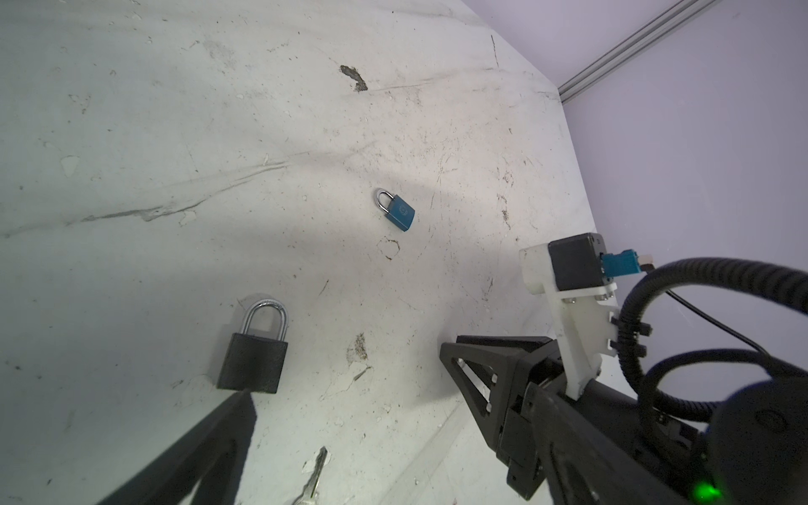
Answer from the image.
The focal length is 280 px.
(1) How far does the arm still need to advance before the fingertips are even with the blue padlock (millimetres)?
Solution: 189 millimeters
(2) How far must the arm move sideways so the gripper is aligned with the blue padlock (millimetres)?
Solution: 6 millimeters right
